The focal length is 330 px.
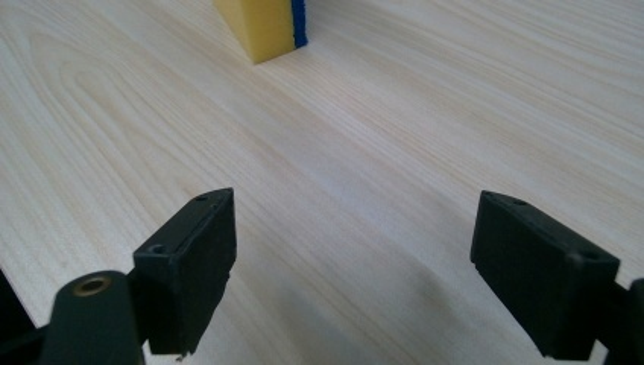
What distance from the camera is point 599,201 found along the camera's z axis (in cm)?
13.5

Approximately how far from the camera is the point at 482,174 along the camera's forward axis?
0.142 meters

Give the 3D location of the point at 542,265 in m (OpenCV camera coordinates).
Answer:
(0.047, 0.018, 0.070)

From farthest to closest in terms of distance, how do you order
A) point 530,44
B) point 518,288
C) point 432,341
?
point 530,44 > point 432,341 > point 518,288

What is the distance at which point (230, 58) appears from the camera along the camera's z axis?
182 millimetres

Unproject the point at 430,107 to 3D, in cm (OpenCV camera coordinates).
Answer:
(5.3, -3.7, 16.1)

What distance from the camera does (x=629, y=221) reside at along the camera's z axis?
0.131 metres

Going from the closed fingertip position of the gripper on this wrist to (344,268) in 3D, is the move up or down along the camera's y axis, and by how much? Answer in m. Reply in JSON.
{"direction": "down", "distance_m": 0.026}

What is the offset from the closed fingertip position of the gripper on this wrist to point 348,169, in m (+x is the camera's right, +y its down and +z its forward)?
(0.003, -0.012, 0.032)

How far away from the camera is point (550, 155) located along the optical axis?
0.146 m

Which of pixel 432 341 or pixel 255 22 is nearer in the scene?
pixel 432 341

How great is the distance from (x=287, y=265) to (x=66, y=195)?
0.334 feet

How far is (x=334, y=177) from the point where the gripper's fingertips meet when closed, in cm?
3.2

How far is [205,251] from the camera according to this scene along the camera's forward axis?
0.073 metres

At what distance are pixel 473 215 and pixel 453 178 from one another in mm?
17

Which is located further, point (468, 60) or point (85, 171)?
point (468, 60)

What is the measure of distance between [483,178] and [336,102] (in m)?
0.076

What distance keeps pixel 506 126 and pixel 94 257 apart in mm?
185

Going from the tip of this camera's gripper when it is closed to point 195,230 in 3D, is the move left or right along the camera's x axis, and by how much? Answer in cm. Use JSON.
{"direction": "left", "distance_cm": 3.6}

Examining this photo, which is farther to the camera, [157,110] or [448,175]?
[157,110]

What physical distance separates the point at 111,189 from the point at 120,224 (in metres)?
0.019

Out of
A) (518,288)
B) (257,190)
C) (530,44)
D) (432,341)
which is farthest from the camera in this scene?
(530,44)

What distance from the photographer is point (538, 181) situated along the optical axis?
14.0cm

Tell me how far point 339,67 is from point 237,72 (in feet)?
0.178

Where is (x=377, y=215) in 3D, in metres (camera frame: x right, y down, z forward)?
(0.023, 0.013, 0.133)

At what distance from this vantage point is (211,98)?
16.7 centimetres

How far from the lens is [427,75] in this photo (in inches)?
6.75
